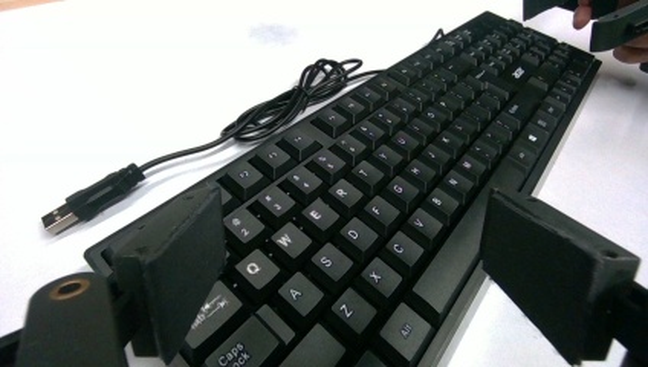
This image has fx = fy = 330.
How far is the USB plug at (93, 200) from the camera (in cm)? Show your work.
Physical span ≈ 1.3 cm
Opposite edges: (86, 188), (100, 211)
Span in pixels = √((100 - 86)² + (211 - 188)²) = 27 px
Distance = focal length × physical span / span in pixels = 330 × 1.3 / 27 = 15.9 cm
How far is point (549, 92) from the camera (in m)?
0.268
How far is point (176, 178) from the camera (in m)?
0.183
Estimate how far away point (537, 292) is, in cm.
7.5
